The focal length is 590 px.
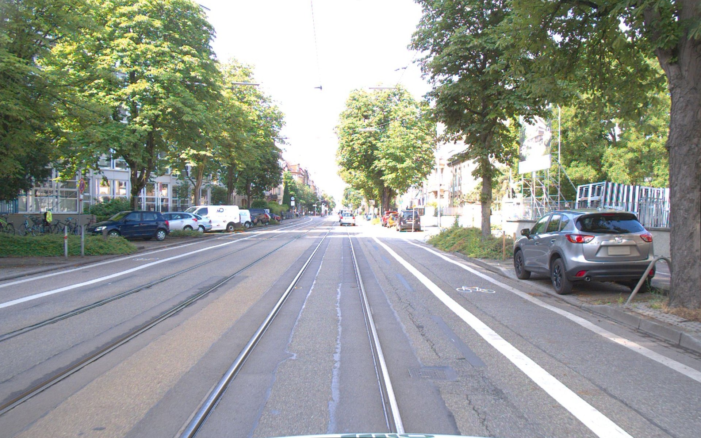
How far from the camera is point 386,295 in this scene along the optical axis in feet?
37.7

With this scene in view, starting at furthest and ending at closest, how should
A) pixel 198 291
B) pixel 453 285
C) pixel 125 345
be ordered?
1. pixel 453 285
2. pixel 198 291
3. pixel 125 345

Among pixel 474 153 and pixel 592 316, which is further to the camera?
pixel 474 153

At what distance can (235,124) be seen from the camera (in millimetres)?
44603

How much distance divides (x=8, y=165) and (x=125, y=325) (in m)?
14.7

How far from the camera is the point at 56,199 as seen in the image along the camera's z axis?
141ft

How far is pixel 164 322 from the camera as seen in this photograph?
882cm

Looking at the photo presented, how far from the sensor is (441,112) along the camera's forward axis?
76.5 ft

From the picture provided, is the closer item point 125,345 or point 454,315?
point 125,345

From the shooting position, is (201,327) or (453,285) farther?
(453,285)

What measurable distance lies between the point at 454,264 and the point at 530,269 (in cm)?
522

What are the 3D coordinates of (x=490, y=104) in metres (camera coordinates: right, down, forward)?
(5.07, -3.99, 22.22)

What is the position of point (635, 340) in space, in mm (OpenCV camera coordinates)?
(3793, 1618, 8009)

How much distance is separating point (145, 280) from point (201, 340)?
300 inches

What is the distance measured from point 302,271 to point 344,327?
27.1 ft

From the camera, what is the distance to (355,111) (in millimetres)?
70618

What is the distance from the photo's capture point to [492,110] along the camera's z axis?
21.3 metres

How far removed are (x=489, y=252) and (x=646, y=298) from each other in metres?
11.4

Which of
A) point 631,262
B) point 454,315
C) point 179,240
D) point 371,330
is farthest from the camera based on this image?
point 179,240

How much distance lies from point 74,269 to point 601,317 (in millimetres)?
14663

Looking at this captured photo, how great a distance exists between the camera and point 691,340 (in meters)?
7.76

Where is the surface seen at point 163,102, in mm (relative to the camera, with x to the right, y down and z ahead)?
(-9998, -5556, 30519)

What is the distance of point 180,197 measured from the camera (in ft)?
210
